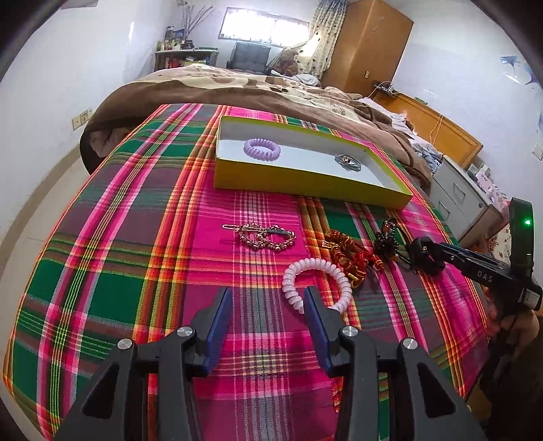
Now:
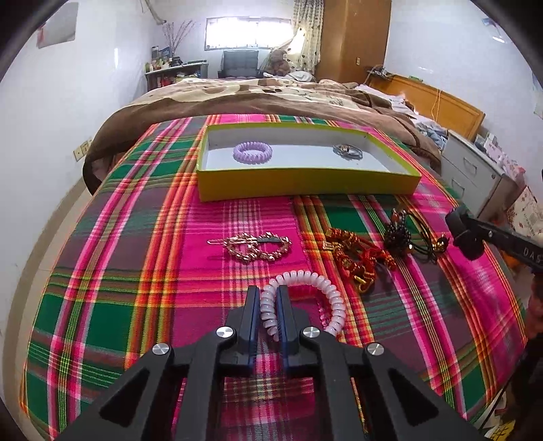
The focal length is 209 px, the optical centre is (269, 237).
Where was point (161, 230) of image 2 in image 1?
[174, 209]
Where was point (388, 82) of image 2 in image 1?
[392, 99]
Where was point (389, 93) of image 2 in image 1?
[391, 110]
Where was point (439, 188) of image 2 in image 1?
[426, 208]
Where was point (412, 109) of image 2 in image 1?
[412, 129]
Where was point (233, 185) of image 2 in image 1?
[247, 177]
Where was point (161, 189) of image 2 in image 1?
[172, 170]
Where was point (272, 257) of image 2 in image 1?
[278, 247]
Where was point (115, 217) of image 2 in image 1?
[124, 190]
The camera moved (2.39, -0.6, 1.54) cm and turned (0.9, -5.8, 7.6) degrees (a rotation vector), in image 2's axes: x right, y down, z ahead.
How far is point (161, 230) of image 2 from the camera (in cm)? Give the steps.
In image 1: (174, 209)
Lens distortion: too large to triangulate
Depth by eye ≈ 16.5 cm
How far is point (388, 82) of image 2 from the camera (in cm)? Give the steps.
In image 1: (392, 99)
Lens distortion: too large to triangulate
Depth by eye ≈ 143.3 cm
